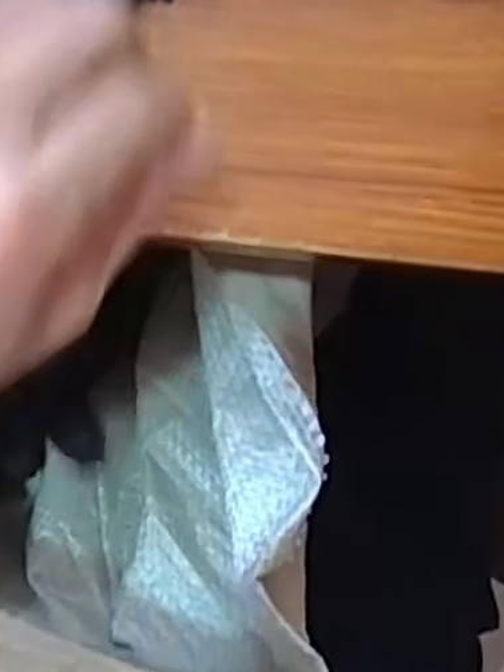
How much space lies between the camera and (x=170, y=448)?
435mm

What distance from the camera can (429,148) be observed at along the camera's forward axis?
30.7cm

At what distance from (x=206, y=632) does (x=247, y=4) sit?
9.47 inches

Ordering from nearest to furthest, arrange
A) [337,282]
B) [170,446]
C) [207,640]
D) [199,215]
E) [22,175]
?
[22,175], [199,215], [207,640], [170,446], [337,282]

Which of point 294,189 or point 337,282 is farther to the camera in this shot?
point 337,282

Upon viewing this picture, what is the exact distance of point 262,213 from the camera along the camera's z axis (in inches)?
11.75

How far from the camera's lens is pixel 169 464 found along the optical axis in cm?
43.2

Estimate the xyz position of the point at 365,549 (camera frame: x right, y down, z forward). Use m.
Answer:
(0.071, 0.135, 0.616)

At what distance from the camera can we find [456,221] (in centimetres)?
30.7

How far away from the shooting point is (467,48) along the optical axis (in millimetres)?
309

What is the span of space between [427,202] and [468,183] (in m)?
0.01

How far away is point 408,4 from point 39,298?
0.18 m

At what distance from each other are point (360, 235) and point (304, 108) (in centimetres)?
4.4

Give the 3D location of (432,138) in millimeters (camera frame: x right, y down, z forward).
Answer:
(57, -63, 307)

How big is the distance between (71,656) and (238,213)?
150 mm

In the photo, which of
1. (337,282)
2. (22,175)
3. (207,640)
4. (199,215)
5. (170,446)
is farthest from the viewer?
(337,282)

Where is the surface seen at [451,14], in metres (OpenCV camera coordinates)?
(0.063, -0.103, 0.309)

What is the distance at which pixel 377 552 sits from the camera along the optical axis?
2.015 feet

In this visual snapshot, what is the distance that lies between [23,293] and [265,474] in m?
0.20

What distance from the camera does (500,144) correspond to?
1.016 ft

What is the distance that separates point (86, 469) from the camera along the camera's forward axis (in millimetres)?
450

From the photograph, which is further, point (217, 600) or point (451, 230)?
point (217, 600)

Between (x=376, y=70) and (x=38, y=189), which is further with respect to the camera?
(x=376, y=70)
